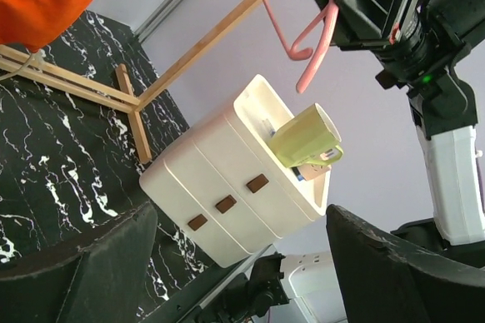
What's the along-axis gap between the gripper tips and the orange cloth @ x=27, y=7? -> The orange cloth @ x=27, y=7: 21.8 cm.
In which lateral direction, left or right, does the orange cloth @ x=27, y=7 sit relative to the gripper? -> Left, as far as I can tell.
